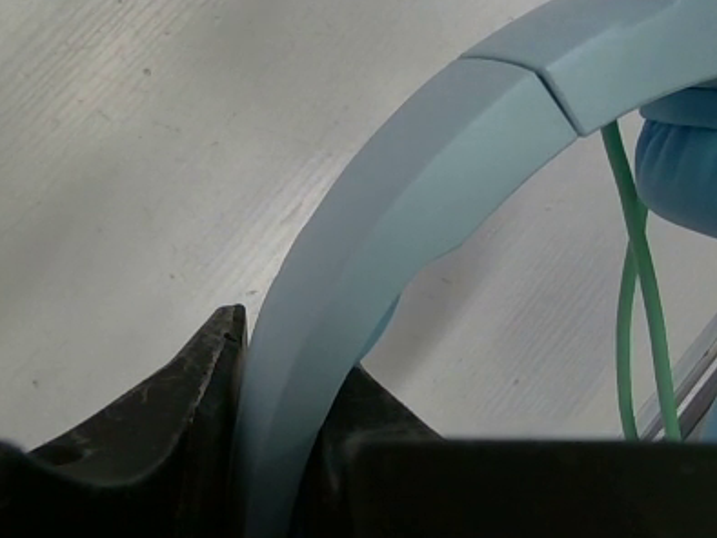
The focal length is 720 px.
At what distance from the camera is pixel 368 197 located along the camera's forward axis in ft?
0.280

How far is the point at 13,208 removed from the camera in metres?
0.265

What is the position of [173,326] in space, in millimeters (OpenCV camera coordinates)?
(-77, 24, 294)

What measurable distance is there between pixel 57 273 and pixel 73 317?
0.019 metres

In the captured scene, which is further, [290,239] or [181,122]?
[290,239]

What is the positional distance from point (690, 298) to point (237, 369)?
324mm

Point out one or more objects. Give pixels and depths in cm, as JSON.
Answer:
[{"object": "headband", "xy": [372, 260], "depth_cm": 8.2}]

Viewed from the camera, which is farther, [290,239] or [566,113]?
[290,239]

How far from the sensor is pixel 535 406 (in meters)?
0.361

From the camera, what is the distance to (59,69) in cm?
26.2

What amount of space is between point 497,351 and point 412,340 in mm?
45

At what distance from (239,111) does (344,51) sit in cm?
5.2

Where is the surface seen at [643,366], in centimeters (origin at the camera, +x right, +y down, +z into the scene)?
(14.6, 5.0, 37.9)

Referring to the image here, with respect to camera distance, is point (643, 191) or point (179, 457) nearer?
point (179, 457)

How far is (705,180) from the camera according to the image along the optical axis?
106mm

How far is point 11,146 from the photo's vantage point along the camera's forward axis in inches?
10.26

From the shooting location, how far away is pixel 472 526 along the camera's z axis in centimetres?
3.2

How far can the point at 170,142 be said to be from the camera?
28.0 cm
